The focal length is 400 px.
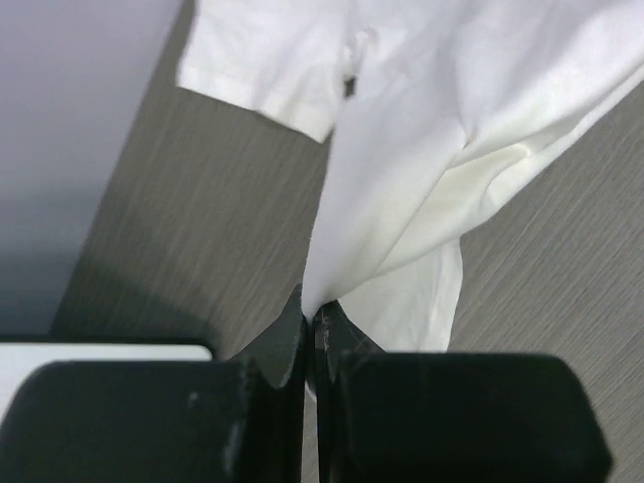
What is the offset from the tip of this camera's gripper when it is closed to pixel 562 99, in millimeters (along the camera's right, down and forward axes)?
(145, -104, 82)

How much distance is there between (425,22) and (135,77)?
0.281m

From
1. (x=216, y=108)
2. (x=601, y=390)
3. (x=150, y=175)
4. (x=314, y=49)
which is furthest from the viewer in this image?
(x=150, y=175)

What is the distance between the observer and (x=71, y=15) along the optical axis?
316mm

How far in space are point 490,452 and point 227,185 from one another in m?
0.366

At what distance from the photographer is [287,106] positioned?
0.341 m

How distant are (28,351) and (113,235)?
177 mm

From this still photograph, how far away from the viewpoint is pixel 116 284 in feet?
1.448

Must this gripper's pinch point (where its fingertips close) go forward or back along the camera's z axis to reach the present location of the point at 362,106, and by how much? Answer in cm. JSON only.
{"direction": "forward", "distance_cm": 15.2}

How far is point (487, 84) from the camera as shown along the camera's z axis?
24.5 cm

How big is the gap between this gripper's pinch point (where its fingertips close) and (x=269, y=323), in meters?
0.232

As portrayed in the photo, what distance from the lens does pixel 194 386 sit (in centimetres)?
3.3

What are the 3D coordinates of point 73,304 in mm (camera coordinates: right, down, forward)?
(-300, 73, 472)

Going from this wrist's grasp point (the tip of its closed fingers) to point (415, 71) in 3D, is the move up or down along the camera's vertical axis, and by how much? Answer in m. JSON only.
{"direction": "up", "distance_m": 0.142}

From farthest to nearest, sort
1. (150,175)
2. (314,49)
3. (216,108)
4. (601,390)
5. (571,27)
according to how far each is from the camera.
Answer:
(150,175), (216,108), (314,49), (601,390), (571,27)

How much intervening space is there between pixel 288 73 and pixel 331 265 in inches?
10.07

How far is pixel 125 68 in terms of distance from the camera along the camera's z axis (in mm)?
376

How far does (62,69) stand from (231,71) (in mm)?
142

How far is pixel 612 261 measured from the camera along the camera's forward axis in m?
0.262

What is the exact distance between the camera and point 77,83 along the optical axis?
0.350 m

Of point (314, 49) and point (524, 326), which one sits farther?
point (314, 49)

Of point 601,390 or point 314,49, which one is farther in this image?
point 314,49

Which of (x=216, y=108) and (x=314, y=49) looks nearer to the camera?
(x=314, y=49)

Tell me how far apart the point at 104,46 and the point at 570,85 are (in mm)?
371

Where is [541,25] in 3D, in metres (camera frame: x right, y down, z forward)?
(0.140, -0.139, 0.249)

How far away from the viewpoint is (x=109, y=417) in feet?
0.102

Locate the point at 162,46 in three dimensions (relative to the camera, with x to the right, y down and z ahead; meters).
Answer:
(-0.160, -0.197, 0.391)
